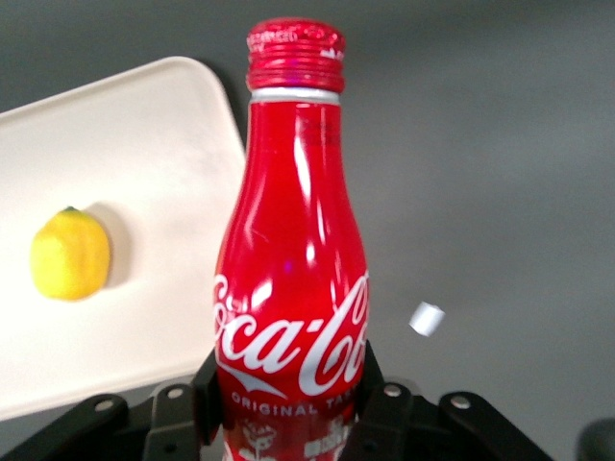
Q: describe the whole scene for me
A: A black gripper is around a red Coca-Cola bottle in the foreground. Behind it, a yellow lemon-like item sits on a pale tray to the left. A small white block lies on the grey surface to the right.
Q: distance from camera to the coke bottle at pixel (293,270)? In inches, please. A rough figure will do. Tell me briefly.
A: 4 inches.
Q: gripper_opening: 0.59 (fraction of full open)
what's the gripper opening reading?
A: 0.59 of full open
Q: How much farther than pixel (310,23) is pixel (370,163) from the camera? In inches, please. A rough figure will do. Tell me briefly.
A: Looks like 8 inches.
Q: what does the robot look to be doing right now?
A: gripping or holding a bottle
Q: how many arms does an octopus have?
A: An octopus has eight arms.
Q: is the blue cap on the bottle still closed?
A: the cap is red, and it looks closed
